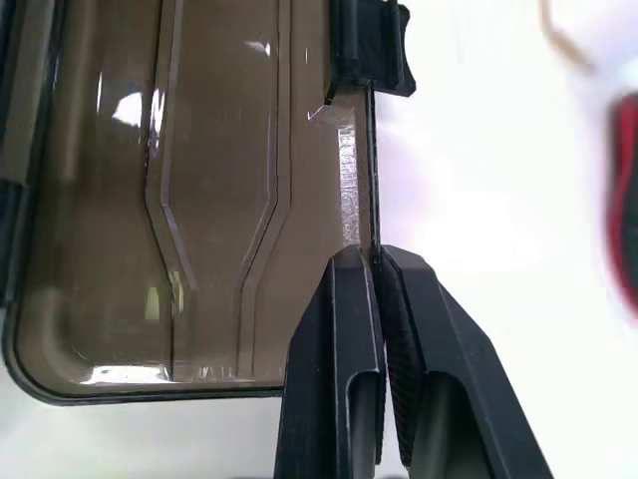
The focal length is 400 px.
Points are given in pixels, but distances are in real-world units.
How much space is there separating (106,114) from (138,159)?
1.5 cm

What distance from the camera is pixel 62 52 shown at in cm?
10.2

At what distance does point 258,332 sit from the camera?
0.10m

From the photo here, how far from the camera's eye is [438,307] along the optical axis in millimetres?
69

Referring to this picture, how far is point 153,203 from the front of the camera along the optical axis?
0.336ft

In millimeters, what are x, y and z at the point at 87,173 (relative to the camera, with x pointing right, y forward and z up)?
(-58, 99, 17)

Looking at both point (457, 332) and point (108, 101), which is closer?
point (457, 332)

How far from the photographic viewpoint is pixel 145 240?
0.10 metres

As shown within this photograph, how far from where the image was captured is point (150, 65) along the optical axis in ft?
0.36

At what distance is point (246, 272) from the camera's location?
0.347ft

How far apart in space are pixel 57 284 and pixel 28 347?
0.58 inches

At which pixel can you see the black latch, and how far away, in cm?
(368, 45), 10.7 cm

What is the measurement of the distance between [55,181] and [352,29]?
3.38 inches

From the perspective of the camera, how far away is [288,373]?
0.06 m

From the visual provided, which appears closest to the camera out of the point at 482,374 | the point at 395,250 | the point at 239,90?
the point at 482,374

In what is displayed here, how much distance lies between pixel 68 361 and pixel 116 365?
0.033 ft

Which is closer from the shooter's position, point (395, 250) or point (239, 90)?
point (395, 250)

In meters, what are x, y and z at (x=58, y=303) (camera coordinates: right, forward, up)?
(-0.059, 0.091, -0.015)
